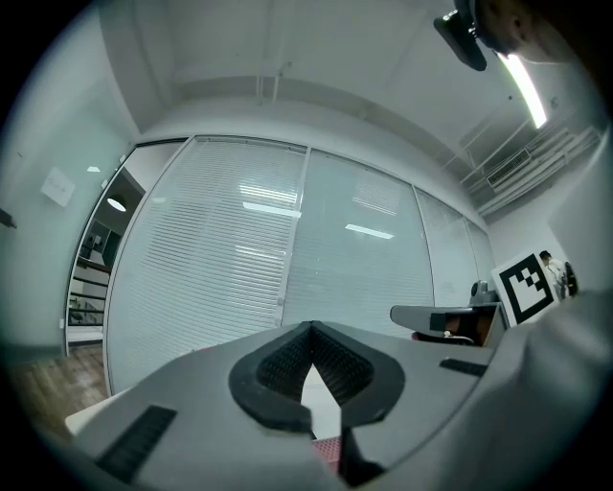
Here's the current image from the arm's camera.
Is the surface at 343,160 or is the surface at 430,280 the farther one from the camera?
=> surface at 343,160
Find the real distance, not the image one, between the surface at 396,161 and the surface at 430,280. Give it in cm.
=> 124.5
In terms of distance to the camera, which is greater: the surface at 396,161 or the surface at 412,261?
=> surface at 396,161
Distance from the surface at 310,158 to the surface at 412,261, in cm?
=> 109.3
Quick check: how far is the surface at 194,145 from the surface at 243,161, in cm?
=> 57.9
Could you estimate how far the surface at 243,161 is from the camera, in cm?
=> 93.3
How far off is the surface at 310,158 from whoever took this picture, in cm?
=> 104.4
